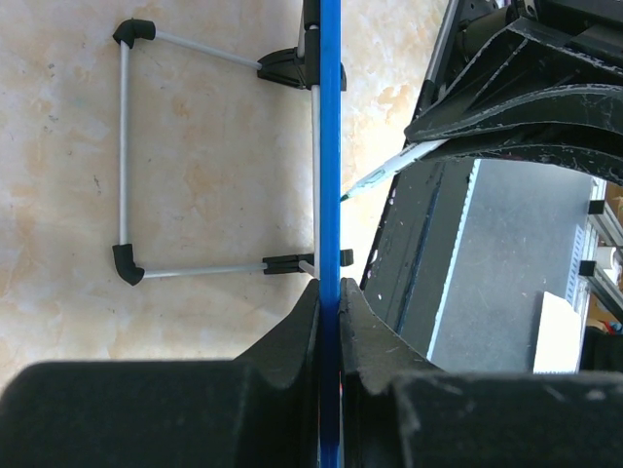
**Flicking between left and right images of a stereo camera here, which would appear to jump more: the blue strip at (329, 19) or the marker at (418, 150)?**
the blue strip

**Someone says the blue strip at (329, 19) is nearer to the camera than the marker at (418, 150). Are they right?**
yes

